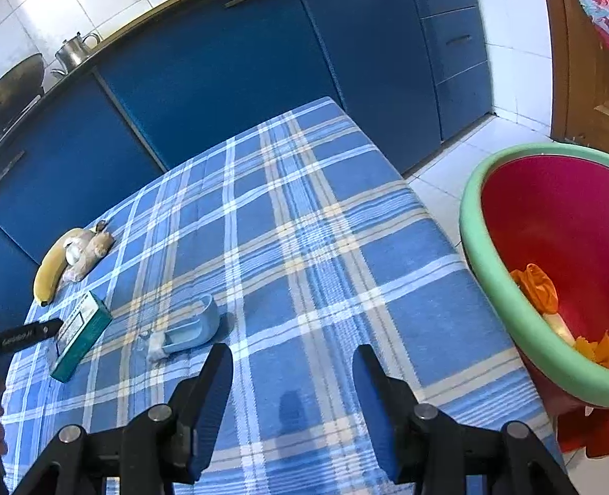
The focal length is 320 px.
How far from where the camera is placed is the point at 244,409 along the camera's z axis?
0.523 ft

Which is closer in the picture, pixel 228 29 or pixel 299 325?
pixel 299 325

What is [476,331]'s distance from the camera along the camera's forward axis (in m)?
0.14

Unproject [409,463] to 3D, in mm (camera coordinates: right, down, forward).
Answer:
(26, 52, 62)

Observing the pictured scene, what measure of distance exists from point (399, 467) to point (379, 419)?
19 mm

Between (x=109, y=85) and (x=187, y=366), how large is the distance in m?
0.58

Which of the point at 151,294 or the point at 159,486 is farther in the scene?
the point at 151,294

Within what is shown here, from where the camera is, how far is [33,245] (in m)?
0.53

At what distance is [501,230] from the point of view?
305 millimetres

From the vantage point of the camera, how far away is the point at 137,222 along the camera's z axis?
365 mm

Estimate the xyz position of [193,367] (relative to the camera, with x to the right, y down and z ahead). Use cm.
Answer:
(-7.3, 7.9, 19.1)

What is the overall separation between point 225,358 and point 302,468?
0.07m

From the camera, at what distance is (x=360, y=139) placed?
0.30 m

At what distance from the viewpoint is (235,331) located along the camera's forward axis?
200mm

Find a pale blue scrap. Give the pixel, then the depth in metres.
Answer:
(193, 329), 0.198 metres

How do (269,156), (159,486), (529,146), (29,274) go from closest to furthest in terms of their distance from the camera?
(159,486)
(529,146)
(269,156)
(29,274)

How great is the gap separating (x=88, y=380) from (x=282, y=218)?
227 mm

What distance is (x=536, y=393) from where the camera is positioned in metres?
0.11
